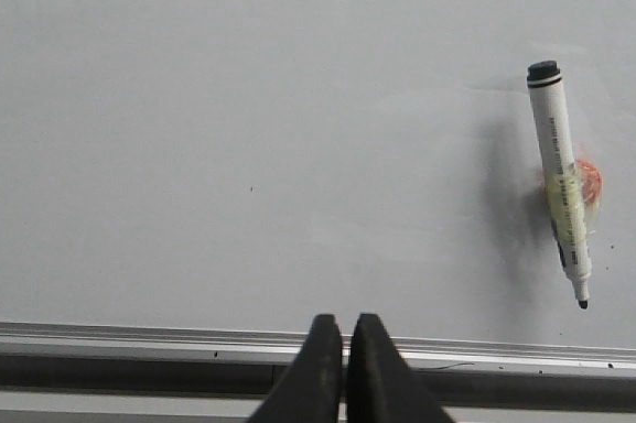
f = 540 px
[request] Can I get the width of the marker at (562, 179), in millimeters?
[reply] 16 millimeters
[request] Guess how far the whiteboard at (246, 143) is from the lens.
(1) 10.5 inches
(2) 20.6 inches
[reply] 1
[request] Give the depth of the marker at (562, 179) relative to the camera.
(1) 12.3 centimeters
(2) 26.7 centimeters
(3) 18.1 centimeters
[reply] 2
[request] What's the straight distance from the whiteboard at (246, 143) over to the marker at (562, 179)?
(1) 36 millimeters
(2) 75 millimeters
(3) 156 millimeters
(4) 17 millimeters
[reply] 3
